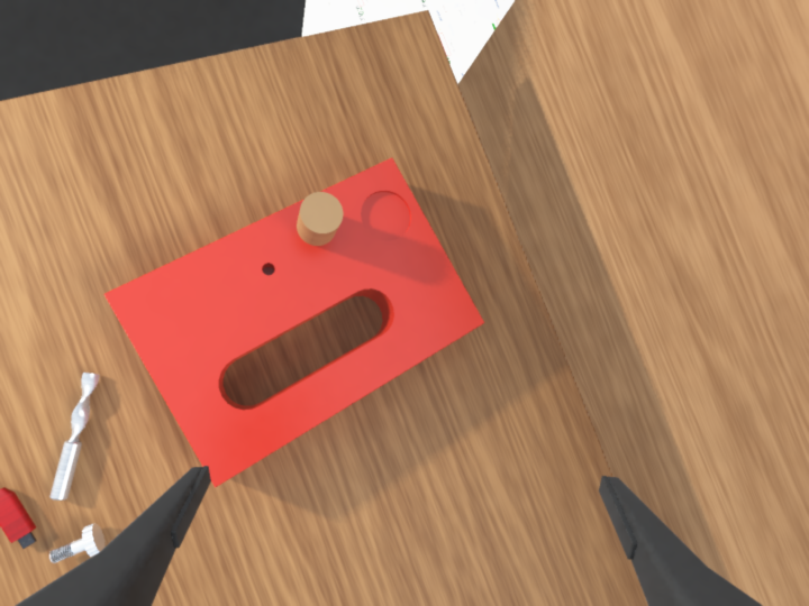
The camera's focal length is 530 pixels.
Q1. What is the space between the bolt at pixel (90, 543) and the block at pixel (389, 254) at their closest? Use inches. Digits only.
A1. 3

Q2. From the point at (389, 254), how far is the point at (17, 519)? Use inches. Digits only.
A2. 11

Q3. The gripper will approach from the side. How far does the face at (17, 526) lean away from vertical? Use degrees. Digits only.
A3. 90

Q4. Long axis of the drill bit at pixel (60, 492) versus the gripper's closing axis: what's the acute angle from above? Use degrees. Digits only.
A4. 81

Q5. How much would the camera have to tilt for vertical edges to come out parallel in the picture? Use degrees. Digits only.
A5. 74

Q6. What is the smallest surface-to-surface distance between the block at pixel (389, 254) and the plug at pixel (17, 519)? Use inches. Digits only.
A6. 4

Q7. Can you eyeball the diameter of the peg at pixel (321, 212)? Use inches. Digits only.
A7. 1

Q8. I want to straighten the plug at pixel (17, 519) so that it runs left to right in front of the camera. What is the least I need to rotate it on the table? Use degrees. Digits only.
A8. 58

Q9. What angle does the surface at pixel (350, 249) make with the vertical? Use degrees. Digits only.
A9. 90

